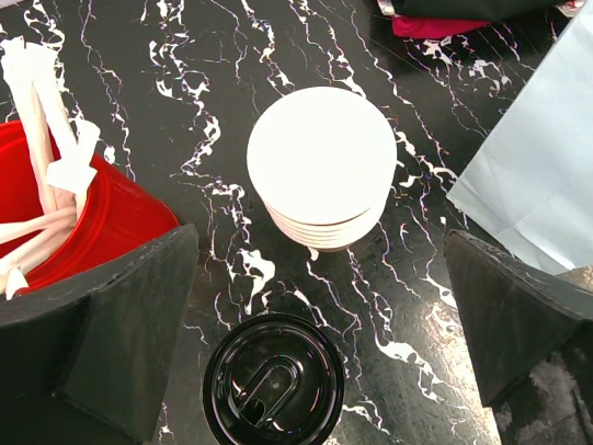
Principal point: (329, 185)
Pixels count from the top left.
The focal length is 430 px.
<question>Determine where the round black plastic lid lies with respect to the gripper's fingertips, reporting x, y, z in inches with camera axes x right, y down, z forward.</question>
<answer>(-1.3, 4.3, 5.4)</answer>
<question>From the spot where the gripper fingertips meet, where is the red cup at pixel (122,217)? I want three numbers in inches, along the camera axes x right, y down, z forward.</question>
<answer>(-5.4, 0.1, 5.4)</answer>
